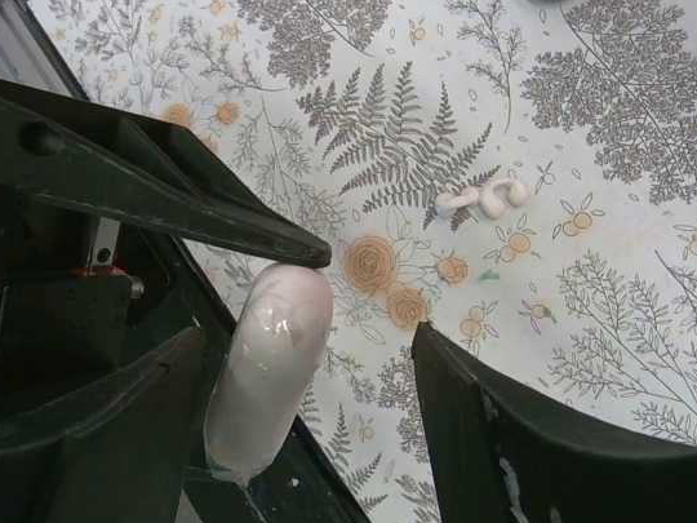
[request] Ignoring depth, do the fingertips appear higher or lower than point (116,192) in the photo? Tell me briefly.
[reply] In the photo, the fingertips appear lower than point (116,192).
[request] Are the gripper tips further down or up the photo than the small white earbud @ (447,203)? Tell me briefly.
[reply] The gripper tips are further down in the photo.
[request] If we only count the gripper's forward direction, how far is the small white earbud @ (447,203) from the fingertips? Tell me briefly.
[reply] 15.1 cm in the pointing direction.
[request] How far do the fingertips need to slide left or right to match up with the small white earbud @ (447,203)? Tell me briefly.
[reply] Estimate: 8.2 cm to the right.
